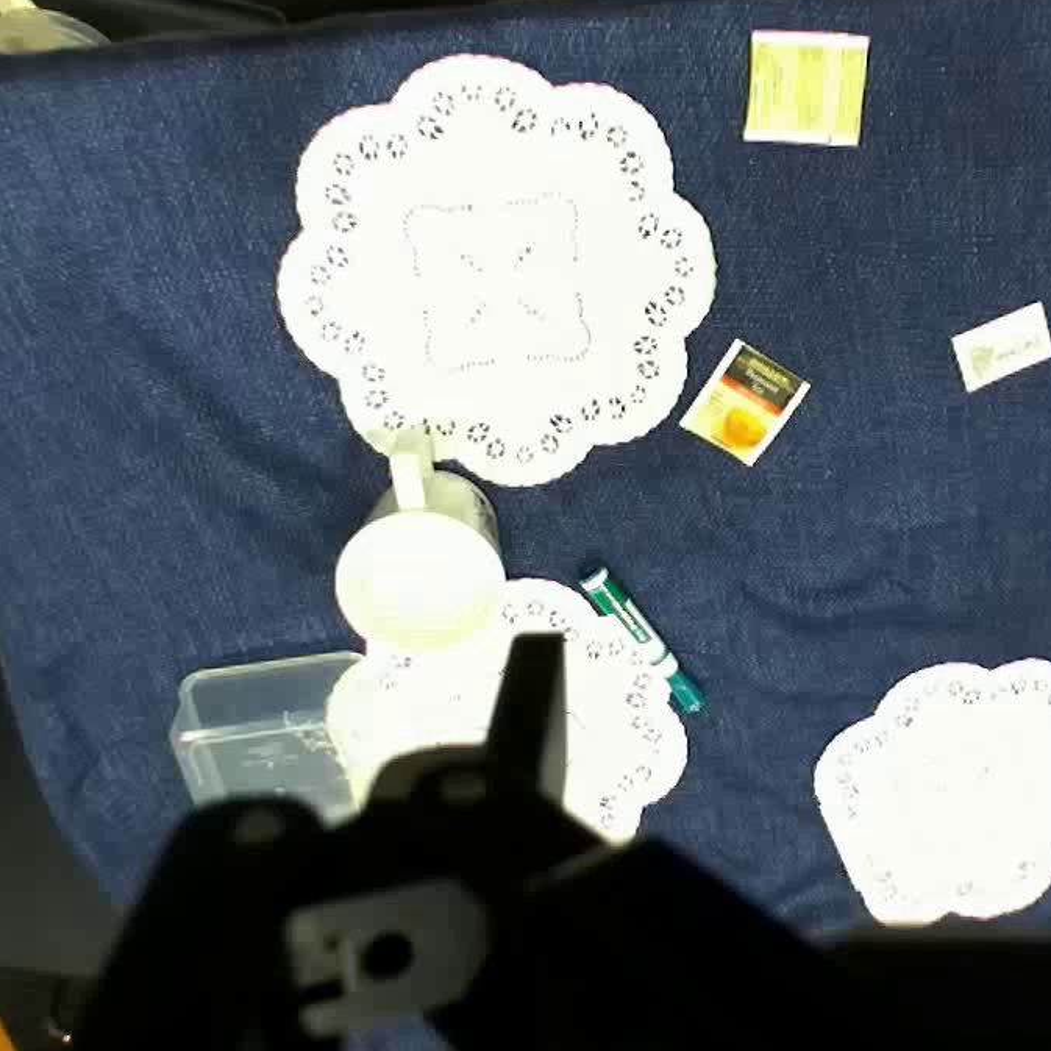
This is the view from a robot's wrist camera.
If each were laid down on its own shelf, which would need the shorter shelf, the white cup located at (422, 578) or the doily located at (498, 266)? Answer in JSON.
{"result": "the white cup"}
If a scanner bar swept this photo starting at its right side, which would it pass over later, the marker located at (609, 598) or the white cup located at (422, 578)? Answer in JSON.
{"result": "the white cup"}
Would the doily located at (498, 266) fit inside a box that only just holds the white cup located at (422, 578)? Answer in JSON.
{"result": "no"}
